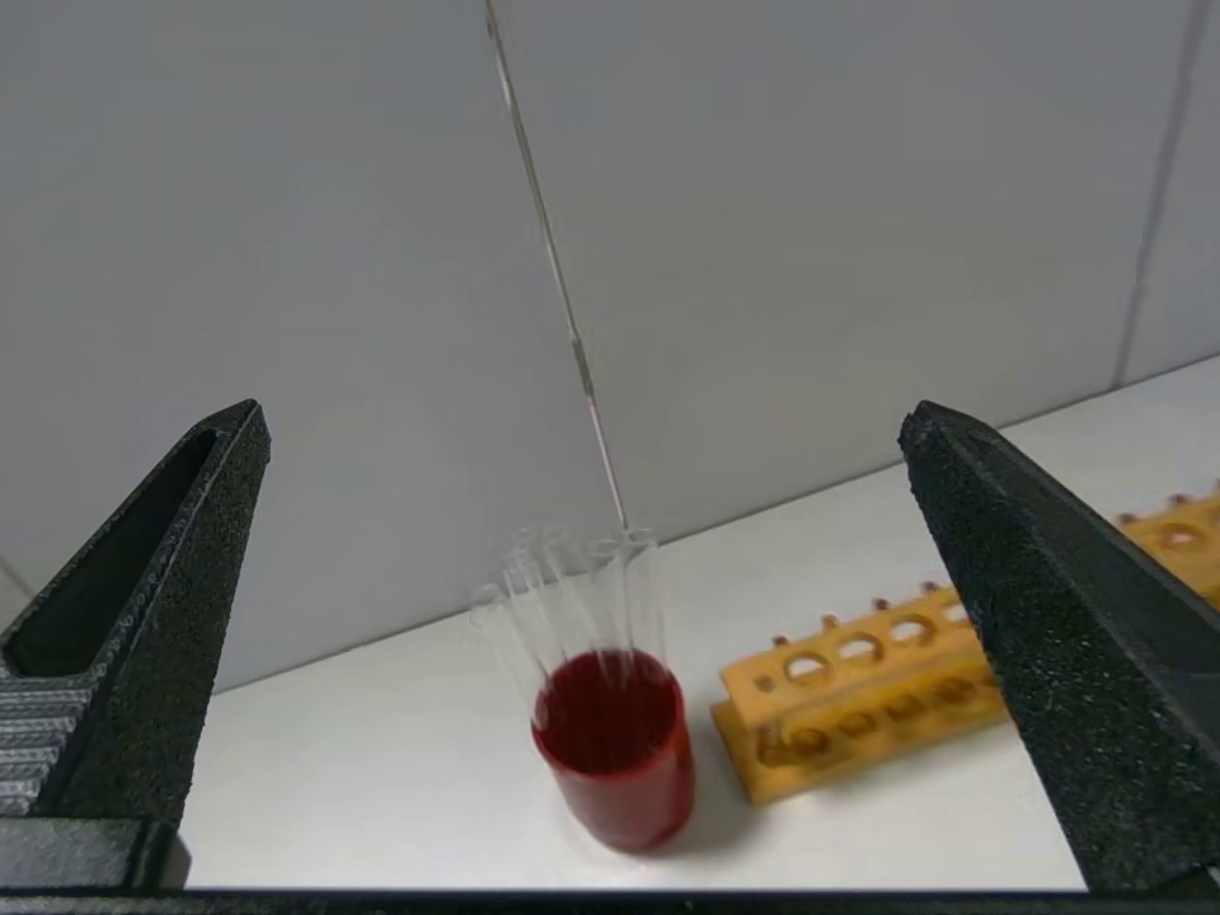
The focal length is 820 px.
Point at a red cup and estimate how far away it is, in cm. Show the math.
Pixel: (613, 735)
Opposite edges: (596, 652), (630, 850)
Size in the image = √((630 - 596)² + (850 - 652)²) = 201 px
Actual size ≈ 10.7 cm
Depth = focal length × actual size / size in the image = 820 × 10.7 / 201 = 43.7 cm
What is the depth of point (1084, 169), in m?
0.507
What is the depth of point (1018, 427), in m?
0.620
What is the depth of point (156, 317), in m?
0.463
